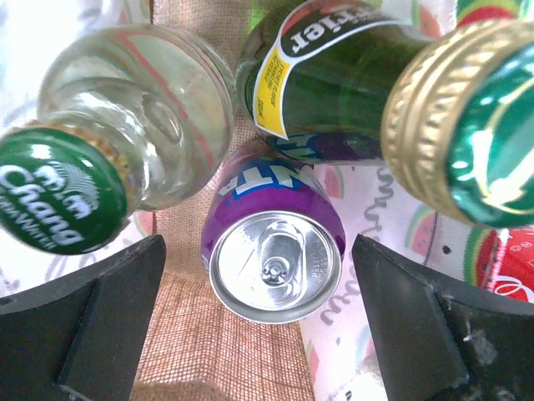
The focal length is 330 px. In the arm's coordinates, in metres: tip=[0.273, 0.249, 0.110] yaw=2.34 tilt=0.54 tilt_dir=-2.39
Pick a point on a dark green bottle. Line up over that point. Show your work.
Dark green bottle: pixel (351, 75)
Where the gripper would land: (257, 243)
Error right in the image ≈ 0.021 m
Error up in the image ≈ 0.069 m
Image right, in the arm's axes = (cos(yaw), sin(yaw)) = (cos(2.34), sin(2.34)) = (-0.696, 0.718)
Image up, in the arm's axes = (-sin(yaw), cos(yaw)) = (-0.718, -0.696)
Move = error right × image right + error up × image up = 0.021 × (-0.696, 0.718) + 0.069 × (-0.718, -0.696) = (-0.064, -0.033) m
Goal = tip + move = (0.273, 0.249) + (-0.064, -0.033) = (0.209, 0.216) m
Length of the move = √((-0.064)² + (-0.033)²) = 0.072 m
Lined up to begin with (within 0.02 m)? 0.072 ≥ 0.02, so no
